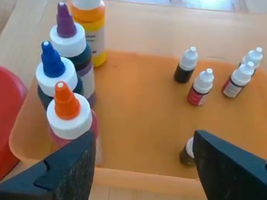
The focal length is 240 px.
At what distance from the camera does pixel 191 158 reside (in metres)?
0.219

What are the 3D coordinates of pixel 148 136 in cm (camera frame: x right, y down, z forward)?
(1.5, 3.8, 24.5)

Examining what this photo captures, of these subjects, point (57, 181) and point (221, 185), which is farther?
point (221, 185)

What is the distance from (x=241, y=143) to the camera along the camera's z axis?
0.818ft

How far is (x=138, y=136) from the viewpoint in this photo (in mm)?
244

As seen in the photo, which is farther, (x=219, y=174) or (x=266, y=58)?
(x=266, y=58)

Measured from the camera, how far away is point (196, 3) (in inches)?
14.93

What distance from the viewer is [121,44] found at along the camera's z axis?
12.16 inches

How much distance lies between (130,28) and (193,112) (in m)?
0.128

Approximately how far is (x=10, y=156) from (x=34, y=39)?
172 mm

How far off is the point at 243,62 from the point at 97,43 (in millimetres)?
160

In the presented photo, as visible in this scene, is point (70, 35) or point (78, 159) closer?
point (78, 159)

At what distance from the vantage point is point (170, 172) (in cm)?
22.6

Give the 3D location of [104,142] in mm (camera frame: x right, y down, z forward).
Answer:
(-30, 43, 237)

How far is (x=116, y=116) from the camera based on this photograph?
0.255 metres

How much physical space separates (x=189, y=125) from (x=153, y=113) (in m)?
0.039

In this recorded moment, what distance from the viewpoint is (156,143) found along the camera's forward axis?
0.791 feet

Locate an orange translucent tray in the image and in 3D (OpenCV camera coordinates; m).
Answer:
(143, 107), at (0.010, 0.009, 0.264)
